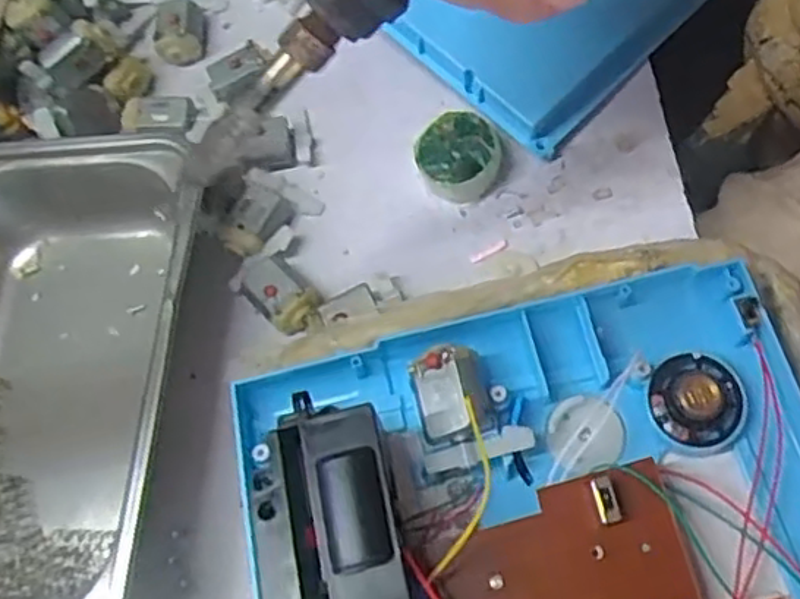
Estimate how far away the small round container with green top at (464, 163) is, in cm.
32.8
